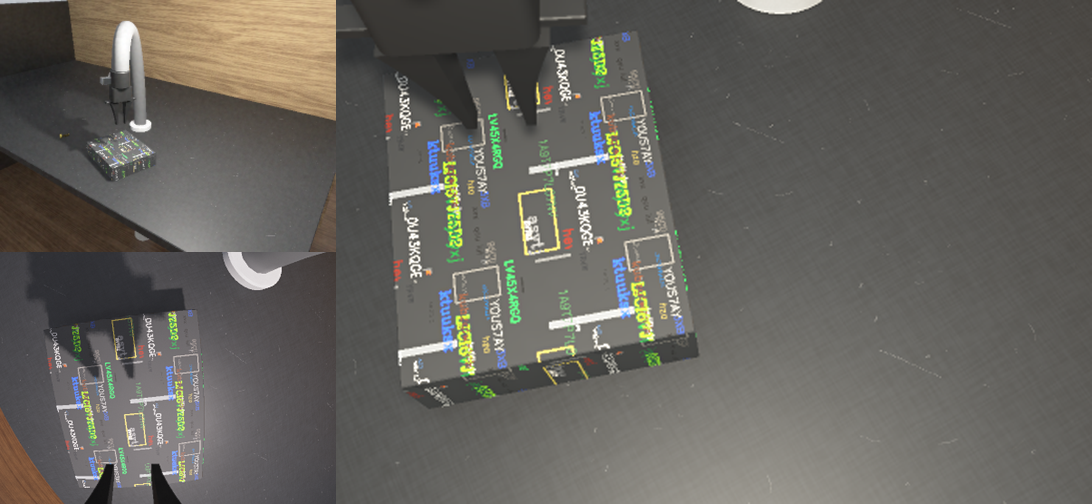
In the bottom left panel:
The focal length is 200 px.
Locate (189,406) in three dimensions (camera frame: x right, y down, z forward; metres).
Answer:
(0.024, 0.030, 0.213)

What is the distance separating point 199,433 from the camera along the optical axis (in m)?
0.222

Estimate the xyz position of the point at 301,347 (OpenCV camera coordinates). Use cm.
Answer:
(21.7, -4.5, 27.6)

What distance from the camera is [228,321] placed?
9.90 inches

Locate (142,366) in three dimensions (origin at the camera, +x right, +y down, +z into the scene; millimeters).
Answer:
(-25, -11, 198)

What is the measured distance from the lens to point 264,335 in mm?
263

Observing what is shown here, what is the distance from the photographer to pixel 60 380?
18.9 cm

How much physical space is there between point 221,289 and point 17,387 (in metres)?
0.313

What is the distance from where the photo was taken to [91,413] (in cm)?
20.1

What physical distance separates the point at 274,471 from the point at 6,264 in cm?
56.6

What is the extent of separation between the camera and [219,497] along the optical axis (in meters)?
0.313

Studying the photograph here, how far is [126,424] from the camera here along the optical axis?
20.8 centimetres

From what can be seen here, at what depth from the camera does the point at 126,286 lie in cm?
22.5

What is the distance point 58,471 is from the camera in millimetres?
264

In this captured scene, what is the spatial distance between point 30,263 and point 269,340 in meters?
0.354
